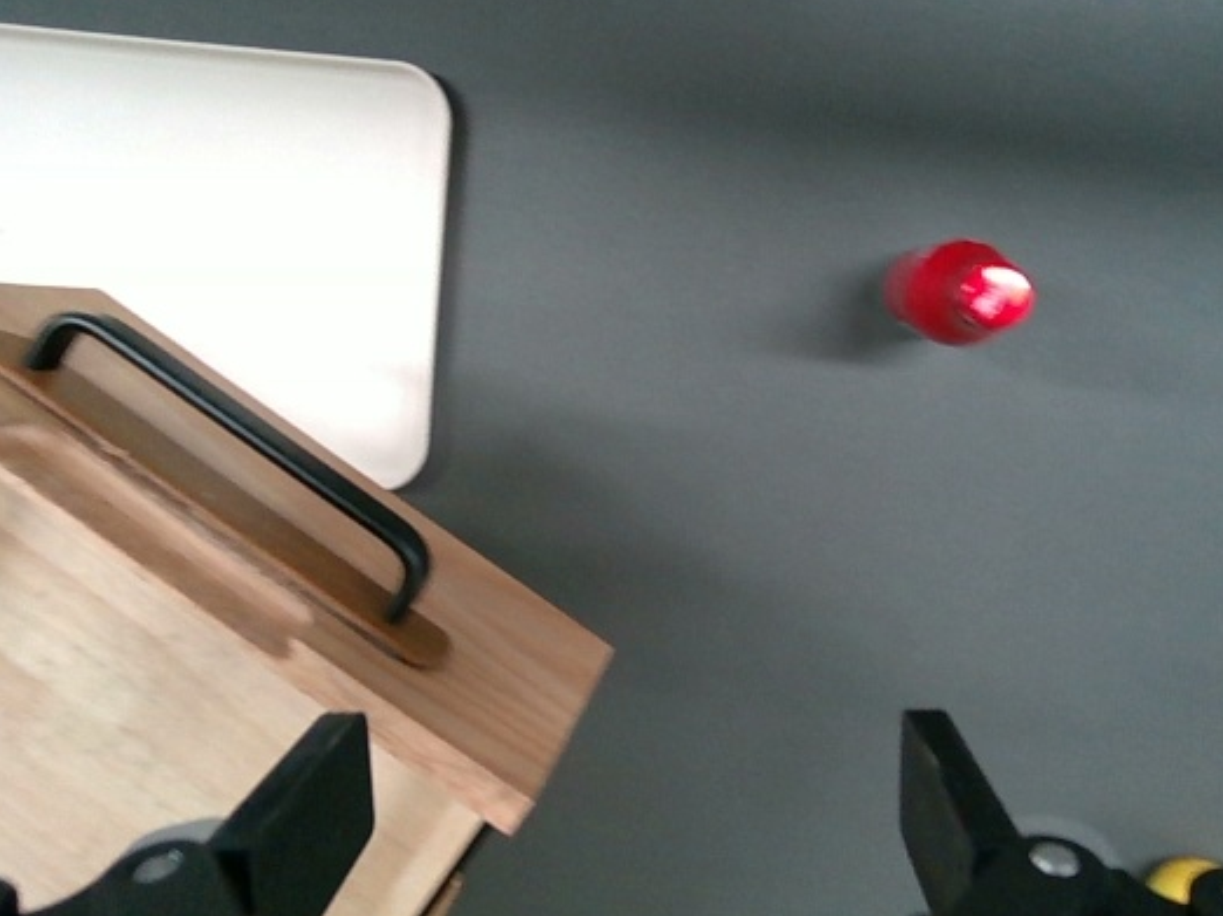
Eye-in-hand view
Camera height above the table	56.5 centimeters.
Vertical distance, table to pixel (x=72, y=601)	21.1 centimeters.
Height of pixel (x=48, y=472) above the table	29.4 centimeters.
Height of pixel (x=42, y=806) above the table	21.4 centimeters.
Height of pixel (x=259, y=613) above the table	29.5 centimeters.
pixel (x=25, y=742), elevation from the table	21.3 centimeters.
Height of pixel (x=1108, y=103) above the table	0.0 centimeters.
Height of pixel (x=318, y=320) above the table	0.0 centimeters.
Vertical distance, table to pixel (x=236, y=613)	29.9 centimeters.
